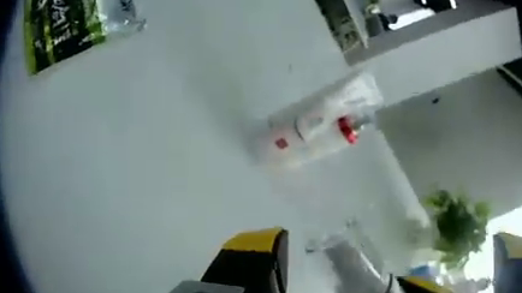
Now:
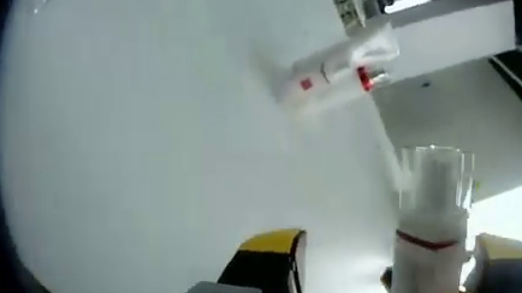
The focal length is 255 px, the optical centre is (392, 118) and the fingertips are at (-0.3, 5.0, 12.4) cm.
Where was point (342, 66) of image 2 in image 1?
[317, 123]
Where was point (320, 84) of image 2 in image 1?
[296, 143]
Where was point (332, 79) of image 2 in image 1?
[308, 137]
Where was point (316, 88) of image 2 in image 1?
[293, 146]
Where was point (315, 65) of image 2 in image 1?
[289, 122]
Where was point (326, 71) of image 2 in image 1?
[300, 129]
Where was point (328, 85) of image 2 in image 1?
[305, 143]
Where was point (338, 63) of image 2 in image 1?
[313, 119]
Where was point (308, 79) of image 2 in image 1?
[282, 139]
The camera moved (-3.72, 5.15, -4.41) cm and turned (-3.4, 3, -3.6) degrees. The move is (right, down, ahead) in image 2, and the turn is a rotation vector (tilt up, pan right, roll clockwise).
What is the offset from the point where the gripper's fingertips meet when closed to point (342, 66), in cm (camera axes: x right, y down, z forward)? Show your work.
Match in image 1: (317, 123)
Lens distortion: small
With the camera's turn undone = (317, 123) rotated by (3.4, -3, 3.6) degrees = (302, 103)
Parallax in x = 302 - 342 = -40 px
Pixels from centre = 302 - 392 = -90 px
Depth = (focal length · move right - pixels from centre · move ahead) / parallax = (255 · (-3.72) - (-90) · (-4.41)) / (-40) = (-948.6 - 396.9) / (-40) = -1345.5 / (-40) = 33.6 cm
Right of the camera ≈ -6.9 cm
Down from the camera ≈ -7.1 cm
From the fingertips = (right, down, depth) - fingertips = (-6.9, -7.1, 33.6) - (-0.3, 5.0, 12.4) = (-6.6, -12.1, 21.2) cm
Between the fingers? no
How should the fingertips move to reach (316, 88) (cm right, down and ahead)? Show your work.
Match in image 1: (293, 146)
Lens distortion: too large to triangulate
Depth ≈ 34.2 cm
Right of the camera ≈ -10.5 cm
Down from the camera ≈ -4.3 cm
From the fingertips = (right, down, depth) - fingertips = (-10.5, -4.3, 34.2) - (-0.3, 5.0, 12.4) = (-10.2, -9.3, 21.8) cm
Between the fingers? no
